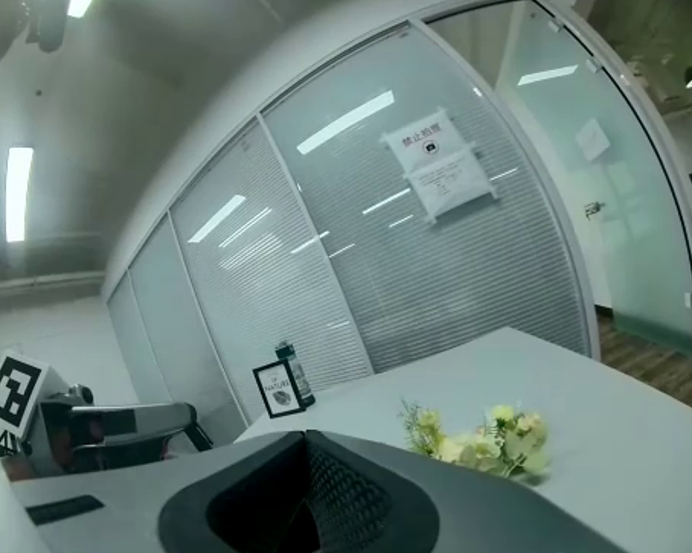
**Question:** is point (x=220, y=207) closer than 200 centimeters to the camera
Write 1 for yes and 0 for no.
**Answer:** 1

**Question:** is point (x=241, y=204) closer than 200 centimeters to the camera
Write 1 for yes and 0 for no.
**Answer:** 1

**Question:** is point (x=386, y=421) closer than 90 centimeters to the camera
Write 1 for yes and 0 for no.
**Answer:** 1

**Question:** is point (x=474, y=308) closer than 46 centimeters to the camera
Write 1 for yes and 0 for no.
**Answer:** 0

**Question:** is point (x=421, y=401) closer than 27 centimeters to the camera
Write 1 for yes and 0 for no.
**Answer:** 0

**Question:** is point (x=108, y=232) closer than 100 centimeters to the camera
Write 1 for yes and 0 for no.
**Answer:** 0

